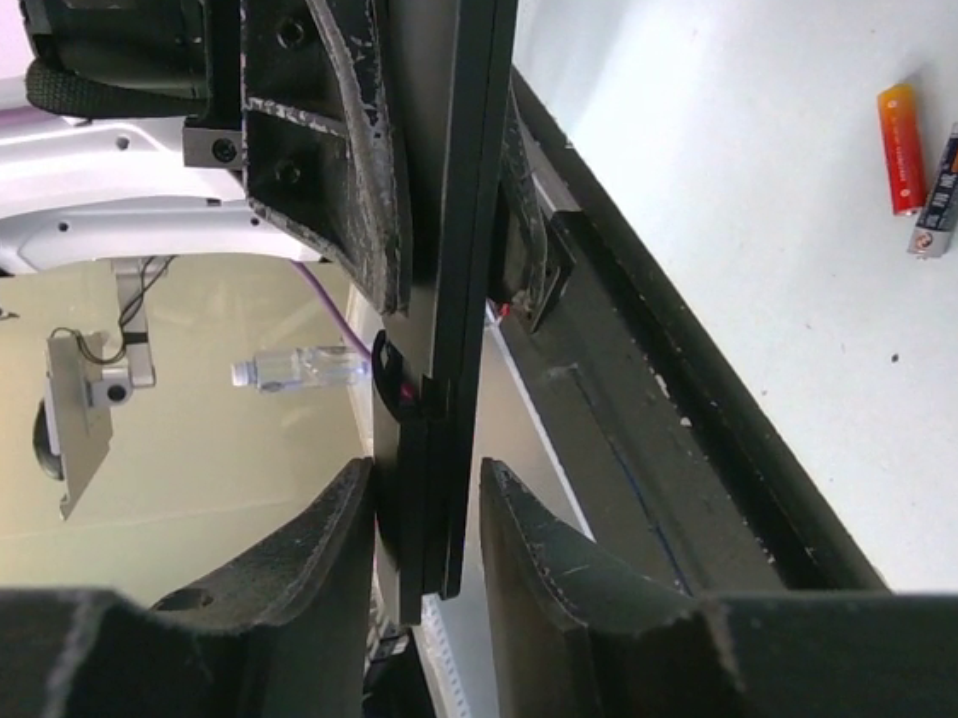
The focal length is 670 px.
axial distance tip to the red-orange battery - 13 centimetres
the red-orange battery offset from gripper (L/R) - right 16 centimetres
